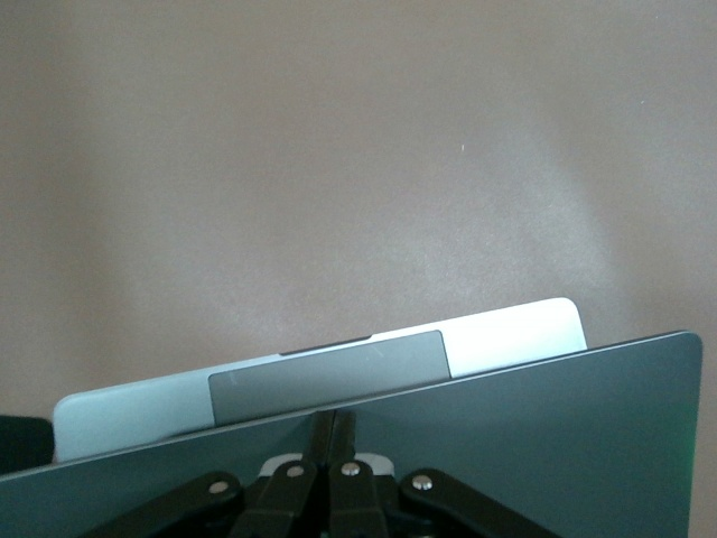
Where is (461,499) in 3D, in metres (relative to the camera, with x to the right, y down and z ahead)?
(0.023, 0.053, 0.102)

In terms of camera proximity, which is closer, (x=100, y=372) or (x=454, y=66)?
(x=100, y=372)

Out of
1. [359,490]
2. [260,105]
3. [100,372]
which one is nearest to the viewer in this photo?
[359,490]

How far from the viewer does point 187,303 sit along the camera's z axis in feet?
0.838

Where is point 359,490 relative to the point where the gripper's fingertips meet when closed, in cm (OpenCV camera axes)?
(1.0, -1.0, -5.9)

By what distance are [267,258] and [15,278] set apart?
0.147 meters

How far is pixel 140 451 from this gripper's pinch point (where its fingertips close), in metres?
0.075

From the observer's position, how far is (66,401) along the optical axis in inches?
9.30

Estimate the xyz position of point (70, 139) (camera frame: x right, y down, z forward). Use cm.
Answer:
(-18.1, -8.3, 26.7)

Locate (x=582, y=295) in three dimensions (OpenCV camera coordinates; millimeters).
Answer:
(136, 13, 268)

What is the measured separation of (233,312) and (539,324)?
0.183 metres

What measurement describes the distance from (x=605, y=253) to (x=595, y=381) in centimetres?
12.7

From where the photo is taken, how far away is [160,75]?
27.6 centimetres

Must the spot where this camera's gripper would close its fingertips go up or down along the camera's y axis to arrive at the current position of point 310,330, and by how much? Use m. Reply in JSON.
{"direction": "up", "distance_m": 0.029}

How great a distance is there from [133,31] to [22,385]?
8.95 inches

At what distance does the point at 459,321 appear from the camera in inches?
10.16

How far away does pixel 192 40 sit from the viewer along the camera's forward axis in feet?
0.920

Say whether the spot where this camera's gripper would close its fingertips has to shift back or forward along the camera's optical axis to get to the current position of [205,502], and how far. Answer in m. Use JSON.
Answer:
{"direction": "back", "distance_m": 0.061}

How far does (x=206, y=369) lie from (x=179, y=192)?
0.357 ft

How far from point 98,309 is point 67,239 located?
4.7 cm

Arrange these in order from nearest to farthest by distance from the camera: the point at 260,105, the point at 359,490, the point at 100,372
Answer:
the point at 359,490, the point at 100,372, the point at 260,105

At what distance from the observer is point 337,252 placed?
264mm

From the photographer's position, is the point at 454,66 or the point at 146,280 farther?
the point at 454,66

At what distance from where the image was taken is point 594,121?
0.937ft

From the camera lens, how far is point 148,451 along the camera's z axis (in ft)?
0.544

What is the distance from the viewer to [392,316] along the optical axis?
10.24 inches

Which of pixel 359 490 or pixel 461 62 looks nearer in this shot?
pixel 359 490
